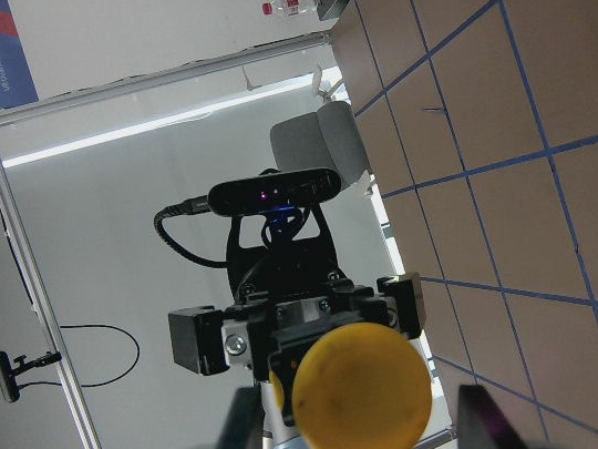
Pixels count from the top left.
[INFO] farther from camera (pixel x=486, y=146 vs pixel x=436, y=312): pixel x=436, y=312
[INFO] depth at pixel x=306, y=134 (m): 2.29
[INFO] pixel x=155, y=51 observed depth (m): 2.43
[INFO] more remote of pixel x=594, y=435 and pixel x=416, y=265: pixel x=416, y=265
